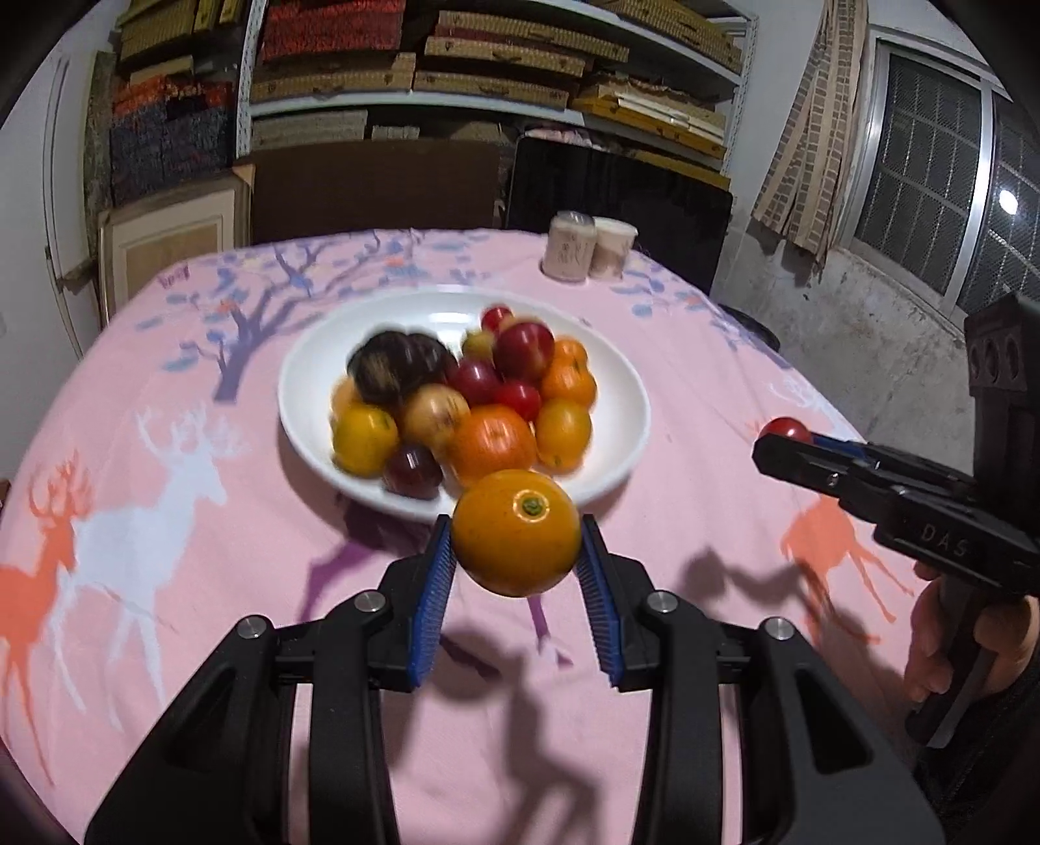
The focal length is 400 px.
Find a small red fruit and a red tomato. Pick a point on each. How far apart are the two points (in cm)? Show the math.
Small red fruit: at (525, 347), depth ~ 24.3 cm
Red tomato: at (514, 394), depth ~ 23.4 cm
Offset across the image ~ 3.1 cm
Depth offset = 24.3 - 23.4 = 0.9 cm
Straight-line distance = sqrt(offset across the image**2 + depth offset**2) = sqrt(3.1**2 + 0.9**2) = 3.2 cm
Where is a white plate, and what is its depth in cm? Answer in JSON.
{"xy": [312, 368], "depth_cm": 26.0}
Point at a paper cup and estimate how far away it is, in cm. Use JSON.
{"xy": [615, 236], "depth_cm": 50.1}
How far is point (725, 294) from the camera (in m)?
1.616
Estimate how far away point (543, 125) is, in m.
1.149
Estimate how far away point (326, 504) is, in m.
0.208
